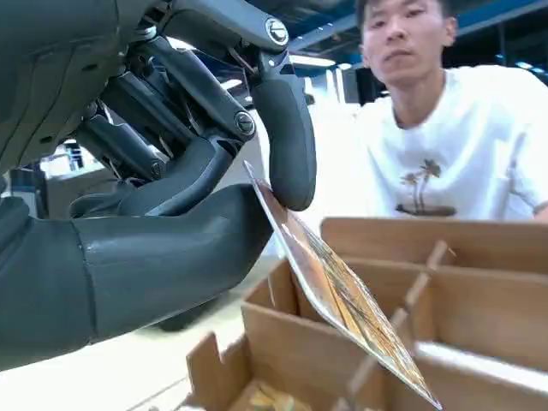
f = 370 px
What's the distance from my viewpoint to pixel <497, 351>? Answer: 183 mm
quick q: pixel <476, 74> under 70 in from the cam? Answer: yes
